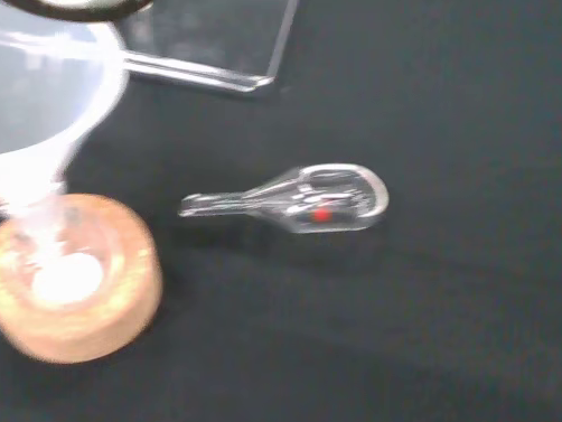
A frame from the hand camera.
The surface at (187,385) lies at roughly 32 centimeters from the camera.
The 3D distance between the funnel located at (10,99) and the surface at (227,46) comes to 21 centimeters.
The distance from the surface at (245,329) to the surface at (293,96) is 16 centimeters.
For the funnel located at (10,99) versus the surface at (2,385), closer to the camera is the funnel located at (10,99).
